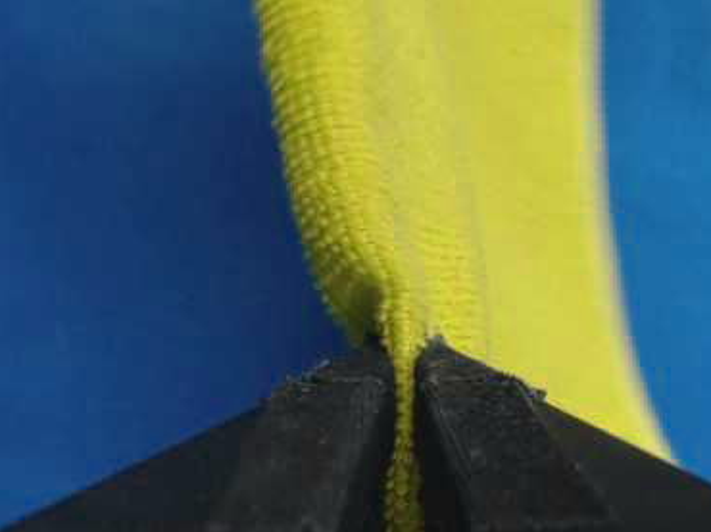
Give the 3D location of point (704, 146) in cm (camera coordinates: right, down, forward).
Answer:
(8.6, -2.9, 30.2)

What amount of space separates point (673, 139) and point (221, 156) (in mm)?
111

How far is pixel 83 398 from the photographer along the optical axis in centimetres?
28.6

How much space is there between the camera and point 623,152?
30.1 cm

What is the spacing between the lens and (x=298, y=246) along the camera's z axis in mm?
296

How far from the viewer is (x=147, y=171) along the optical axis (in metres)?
0.30

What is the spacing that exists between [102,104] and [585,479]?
233mm

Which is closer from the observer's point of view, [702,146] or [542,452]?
[542,452]

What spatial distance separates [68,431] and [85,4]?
0.11 m

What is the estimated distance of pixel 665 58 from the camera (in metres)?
0.31

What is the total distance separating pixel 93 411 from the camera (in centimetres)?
28.6

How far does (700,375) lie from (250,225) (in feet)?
0.37

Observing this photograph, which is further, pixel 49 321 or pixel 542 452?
pixel 49 321

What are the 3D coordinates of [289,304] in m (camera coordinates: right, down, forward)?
(-0.016, 0.009, 0.292)

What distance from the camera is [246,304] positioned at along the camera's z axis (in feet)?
0.96

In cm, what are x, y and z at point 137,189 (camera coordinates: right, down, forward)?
(-5.3, -1.9, 30.1)

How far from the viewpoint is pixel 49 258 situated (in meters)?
0.30

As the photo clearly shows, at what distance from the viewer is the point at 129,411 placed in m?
0.29

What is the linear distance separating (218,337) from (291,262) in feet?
0.08

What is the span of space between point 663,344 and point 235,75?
12.4cm

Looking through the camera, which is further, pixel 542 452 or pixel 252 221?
pixel 252 221
